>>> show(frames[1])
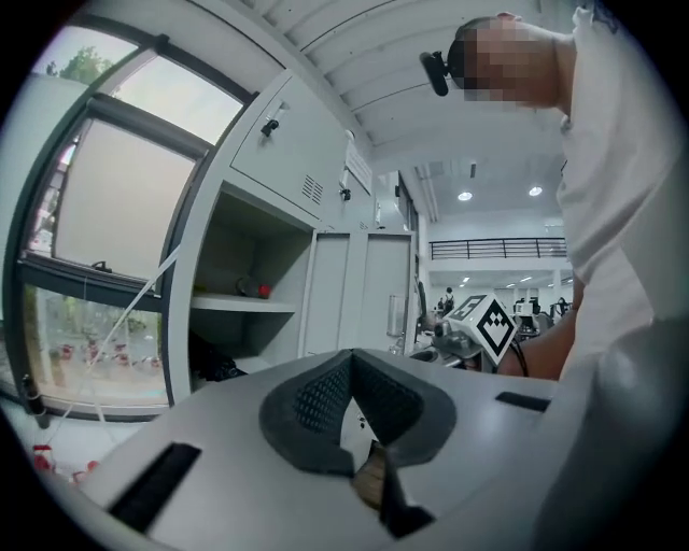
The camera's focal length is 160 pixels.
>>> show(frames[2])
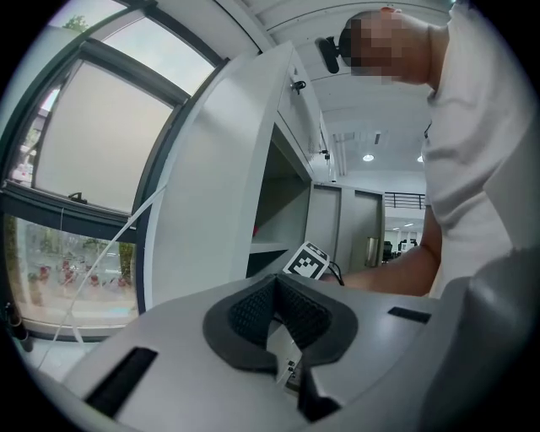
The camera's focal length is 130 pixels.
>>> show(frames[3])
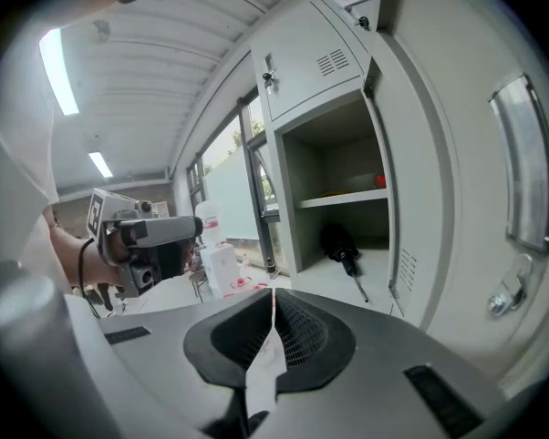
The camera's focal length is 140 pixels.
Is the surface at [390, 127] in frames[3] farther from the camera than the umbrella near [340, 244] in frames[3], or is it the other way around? umbrella near [340, 244] in frames[3]
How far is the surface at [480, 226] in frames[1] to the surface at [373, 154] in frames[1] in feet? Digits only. 20.2
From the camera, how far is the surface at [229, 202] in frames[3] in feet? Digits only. 6.9
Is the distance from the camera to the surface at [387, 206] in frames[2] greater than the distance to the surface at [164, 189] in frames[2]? Yep.
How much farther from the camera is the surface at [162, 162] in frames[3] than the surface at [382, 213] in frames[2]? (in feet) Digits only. 8.9
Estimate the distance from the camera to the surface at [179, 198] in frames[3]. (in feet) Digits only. 10.8
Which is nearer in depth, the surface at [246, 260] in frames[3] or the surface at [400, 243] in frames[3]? surface at [400, 243] in frames[3]
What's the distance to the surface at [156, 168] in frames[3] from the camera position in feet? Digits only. 10.5
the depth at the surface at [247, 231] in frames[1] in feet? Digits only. 1.8
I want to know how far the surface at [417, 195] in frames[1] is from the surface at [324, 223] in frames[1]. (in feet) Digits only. 19.2
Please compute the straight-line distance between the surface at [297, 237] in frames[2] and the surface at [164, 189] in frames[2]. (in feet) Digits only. 1.6
